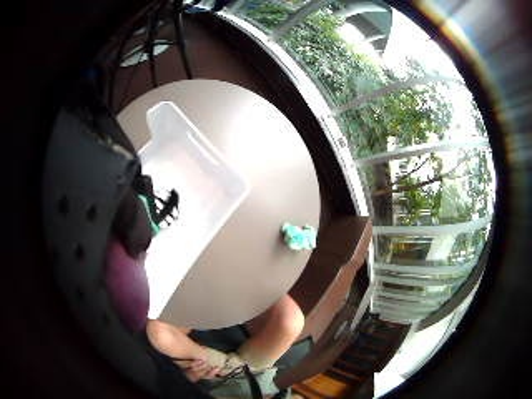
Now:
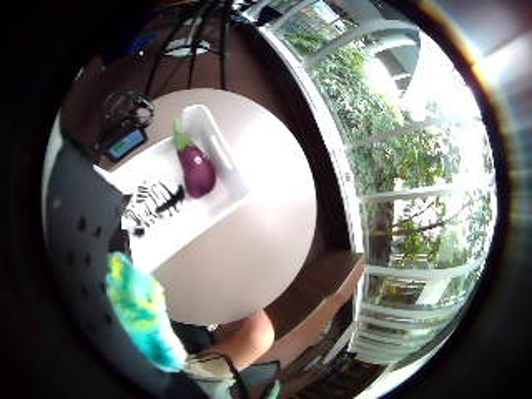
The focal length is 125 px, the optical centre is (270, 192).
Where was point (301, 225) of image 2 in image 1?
[306, 202]
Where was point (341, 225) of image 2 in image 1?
[343, 192]
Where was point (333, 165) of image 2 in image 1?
[324, 132]
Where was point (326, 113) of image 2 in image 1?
[307, 81]
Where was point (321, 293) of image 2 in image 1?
[336, 264]
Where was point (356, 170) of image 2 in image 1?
[347, 133]
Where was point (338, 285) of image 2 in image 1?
[351, 253]
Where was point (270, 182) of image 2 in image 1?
[264, 165]
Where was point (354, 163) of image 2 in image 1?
[345, 127]
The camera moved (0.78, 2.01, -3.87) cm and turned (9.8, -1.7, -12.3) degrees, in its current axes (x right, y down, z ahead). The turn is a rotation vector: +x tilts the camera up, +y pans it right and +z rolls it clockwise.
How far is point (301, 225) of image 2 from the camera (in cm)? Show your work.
Match in image 1: (306, 202)
Lens distortion: small
Without the rotation = (306, 202) rotated by (-9.8, 1.7, 12.3) degrees = (306, 232)
Parallax in y = 232 - 225 = 7 px, too small to triangulate
Depth by eye ~ 56.5 cm
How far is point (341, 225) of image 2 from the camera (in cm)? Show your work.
Match in image 1: (343, 192)
Lens distortion: too large to triangulate
Depth by eye ~ 136.9 cm
